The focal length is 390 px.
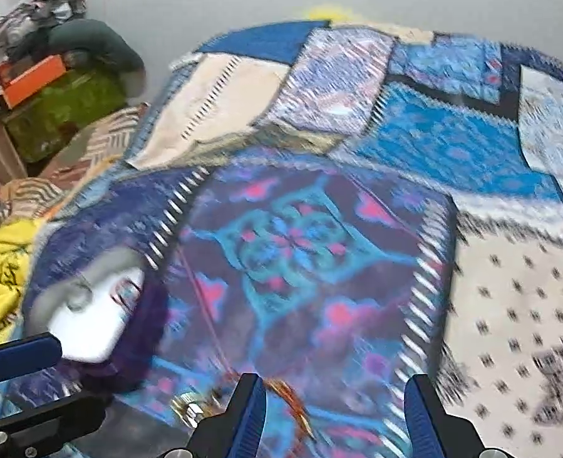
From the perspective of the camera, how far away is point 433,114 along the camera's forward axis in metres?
0.534

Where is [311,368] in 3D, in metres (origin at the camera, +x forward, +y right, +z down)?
(0.205, 0.016, 0.077)

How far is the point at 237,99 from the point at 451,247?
48.9cm

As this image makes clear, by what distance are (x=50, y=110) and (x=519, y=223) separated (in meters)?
1.635

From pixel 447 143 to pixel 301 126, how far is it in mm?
202

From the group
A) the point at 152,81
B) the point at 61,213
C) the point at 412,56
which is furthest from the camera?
the point at 152,81

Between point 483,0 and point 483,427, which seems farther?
point 483,0

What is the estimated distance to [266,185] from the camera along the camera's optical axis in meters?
0.301

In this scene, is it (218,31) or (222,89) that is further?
(218,31)

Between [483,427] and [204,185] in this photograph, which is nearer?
[483,427]

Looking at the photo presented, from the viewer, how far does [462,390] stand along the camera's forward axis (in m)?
0.176

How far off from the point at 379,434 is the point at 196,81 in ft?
2.052

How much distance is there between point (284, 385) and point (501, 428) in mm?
120

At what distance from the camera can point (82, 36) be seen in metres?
1.321

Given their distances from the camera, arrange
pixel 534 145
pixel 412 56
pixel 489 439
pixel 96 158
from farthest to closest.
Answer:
pixel 96 158 > pixel 412 56 > pixel 534 145 > pixel 489 439

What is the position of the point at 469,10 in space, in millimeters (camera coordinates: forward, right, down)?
(1066, 601, -785)

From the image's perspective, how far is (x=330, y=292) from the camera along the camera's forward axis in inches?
8.94

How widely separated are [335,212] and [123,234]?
0.177 meters

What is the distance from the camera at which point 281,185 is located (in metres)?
0.298

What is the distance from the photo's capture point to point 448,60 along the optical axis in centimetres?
57.9

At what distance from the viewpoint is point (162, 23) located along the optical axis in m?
1.451

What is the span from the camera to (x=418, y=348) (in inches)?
7.81

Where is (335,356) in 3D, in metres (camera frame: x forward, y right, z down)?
(0.206, 0.030, 0.071)
